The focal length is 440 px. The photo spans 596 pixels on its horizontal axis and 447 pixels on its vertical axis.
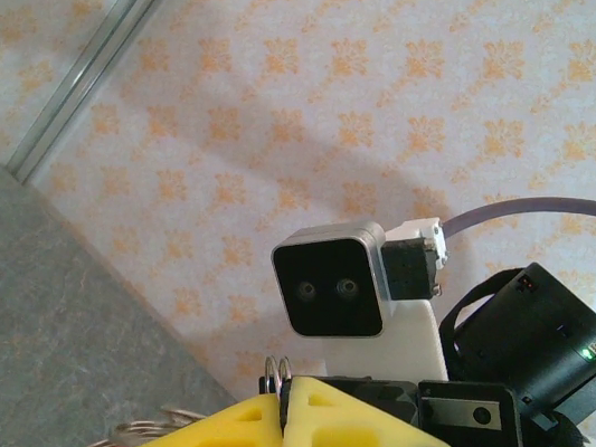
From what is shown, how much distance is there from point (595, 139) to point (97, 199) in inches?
27.72

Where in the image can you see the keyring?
(278, 369)

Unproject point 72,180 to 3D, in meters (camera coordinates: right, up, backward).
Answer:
(-0.365, 0.070, -0.695)

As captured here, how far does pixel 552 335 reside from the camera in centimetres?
20.6

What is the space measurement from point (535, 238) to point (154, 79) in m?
0.574

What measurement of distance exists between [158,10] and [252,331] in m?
0.493

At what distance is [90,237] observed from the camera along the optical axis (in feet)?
2.322

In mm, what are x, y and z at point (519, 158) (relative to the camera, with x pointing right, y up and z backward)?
(284, 84, -578)

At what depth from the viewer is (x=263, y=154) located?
636mm

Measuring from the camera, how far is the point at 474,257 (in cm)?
61.1

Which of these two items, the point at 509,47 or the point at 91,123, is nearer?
the point at 509,47

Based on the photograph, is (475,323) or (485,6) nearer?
(475,323)

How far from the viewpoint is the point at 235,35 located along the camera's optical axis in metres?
0.613

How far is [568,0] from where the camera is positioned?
0.537 meters

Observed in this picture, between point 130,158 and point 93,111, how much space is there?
3.57 inches

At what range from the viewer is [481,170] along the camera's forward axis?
0.590m

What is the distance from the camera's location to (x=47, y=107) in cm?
64.6

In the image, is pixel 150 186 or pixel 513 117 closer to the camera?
pixel 513 117
